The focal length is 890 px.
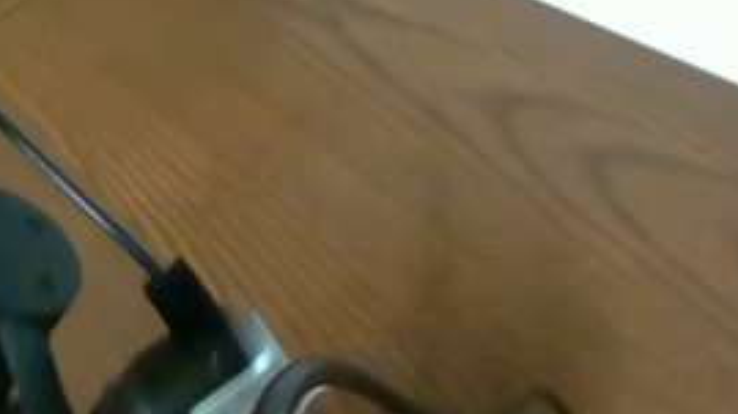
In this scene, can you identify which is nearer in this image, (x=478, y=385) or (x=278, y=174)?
(x=478, y=385)

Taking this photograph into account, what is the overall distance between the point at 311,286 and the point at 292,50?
24.9 centimetres

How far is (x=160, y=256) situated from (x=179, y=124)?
0.137m

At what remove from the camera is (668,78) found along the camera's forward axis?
2.105 feet

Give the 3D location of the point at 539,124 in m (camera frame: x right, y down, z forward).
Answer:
(0.115, -0.057, 0.642)

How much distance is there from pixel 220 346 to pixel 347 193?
1.066ft

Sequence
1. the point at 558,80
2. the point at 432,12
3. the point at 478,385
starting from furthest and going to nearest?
the point at 432,12, the point at 558,80, the point at 478,385

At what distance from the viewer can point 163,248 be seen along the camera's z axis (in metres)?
0.647

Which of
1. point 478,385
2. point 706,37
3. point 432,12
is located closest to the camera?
point 478,385

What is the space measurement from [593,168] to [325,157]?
18.8 centimetres

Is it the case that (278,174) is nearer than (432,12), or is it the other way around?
(278,174)

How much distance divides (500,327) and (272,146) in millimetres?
240

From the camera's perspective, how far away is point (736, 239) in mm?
549

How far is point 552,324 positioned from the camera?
1.769 ft

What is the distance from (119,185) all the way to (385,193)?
223mm

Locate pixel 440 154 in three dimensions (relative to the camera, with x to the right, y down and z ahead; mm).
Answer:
(48, -37, 644)

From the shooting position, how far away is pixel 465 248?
1.929 ft

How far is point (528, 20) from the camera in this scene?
2.335 ft

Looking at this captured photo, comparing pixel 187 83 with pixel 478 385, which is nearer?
pixel 478 385

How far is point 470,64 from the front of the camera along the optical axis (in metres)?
0.695

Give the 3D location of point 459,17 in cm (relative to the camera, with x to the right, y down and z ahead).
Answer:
(7.0, -15.2, 73.4)

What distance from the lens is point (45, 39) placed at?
865 millimetres

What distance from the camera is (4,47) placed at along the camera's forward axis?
877mm
